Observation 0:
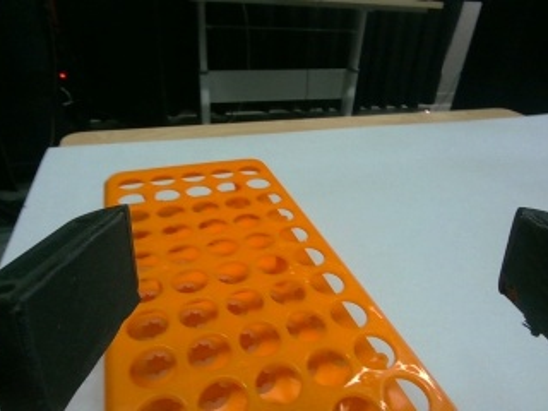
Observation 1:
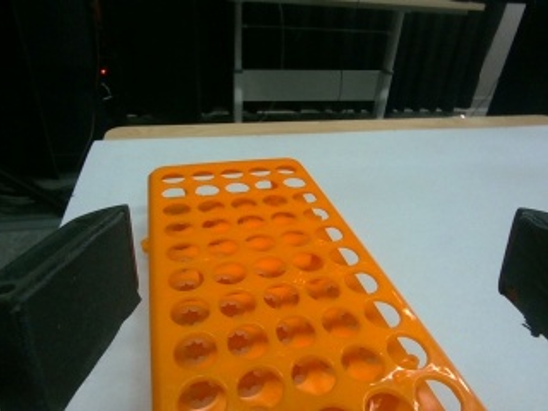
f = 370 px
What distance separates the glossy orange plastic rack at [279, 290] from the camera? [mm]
about 194 mm

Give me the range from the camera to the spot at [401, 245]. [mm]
about 308 mm

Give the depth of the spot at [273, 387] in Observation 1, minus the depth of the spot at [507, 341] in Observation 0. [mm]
-79 mm

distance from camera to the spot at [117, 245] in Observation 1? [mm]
about 81 mm

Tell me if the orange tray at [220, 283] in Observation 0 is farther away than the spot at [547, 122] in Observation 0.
no

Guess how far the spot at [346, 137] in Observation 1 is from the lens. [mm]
about 499 mm

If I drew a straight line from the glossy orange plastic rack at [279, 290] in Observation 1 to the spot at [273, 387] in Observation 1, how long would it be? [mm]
about 54 mm

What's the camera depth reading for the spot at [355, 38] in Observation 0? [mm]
about 1795 mm

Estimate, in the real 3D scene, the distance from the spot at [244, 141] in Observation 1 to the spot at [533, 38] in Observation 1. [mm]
about 1380 mm

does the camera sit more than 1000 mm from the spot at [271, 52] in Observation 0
yes

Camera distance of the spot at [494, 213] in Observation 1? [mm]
about 359 mm

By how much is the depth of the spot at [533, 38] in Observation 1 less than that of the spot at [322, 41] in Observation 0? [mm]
783 mm

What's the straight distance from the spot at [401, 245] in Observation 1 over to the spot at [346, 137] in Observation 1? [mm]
about 228 mm

